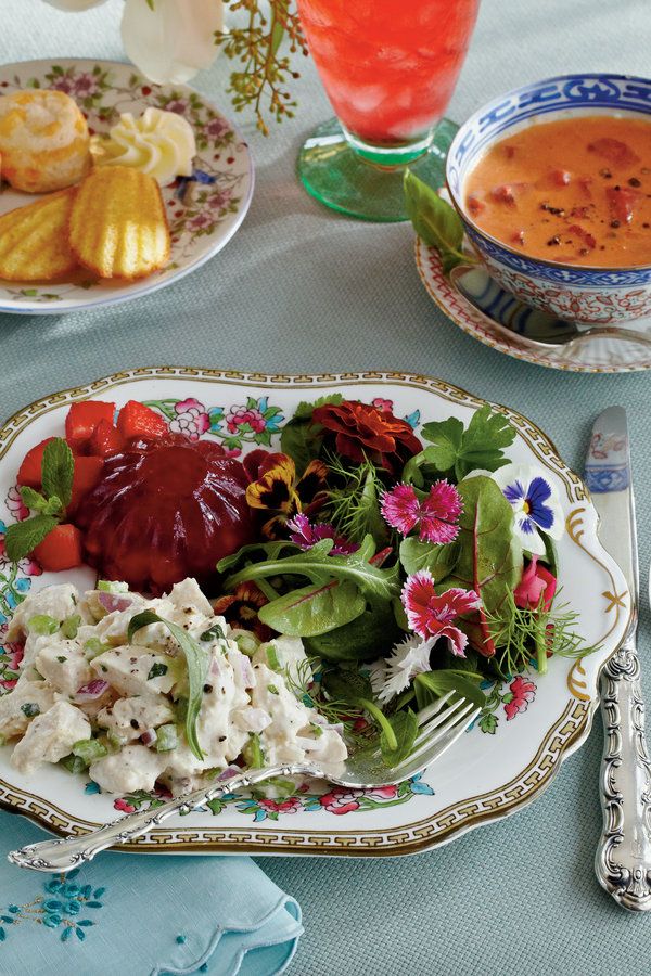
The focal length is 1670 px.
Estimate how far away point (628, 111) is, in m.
0.820
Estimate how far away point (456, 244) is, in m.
0.812
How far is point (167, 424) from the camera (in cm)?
72.6
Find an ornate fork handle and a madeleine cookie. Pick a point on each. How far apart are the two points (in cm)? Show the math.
Ornate fork handle: at (130, 825), depth ≈ 56.2 cm
Madeleine cookie: at (119, 223), depth ≈ 80.5 cm
Offset across the image ≈ 24.3 cm
Depth offset = 80.5 - 56.2 = 24.3 cm
Total distance = sqrt(offset across the image^2 + depth offset^2) = sqrt(24.3^2 + 24.3^2) = 34.4 cm
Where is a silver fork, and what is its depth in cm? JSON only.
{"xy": [343, 773], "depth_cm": 60.8}
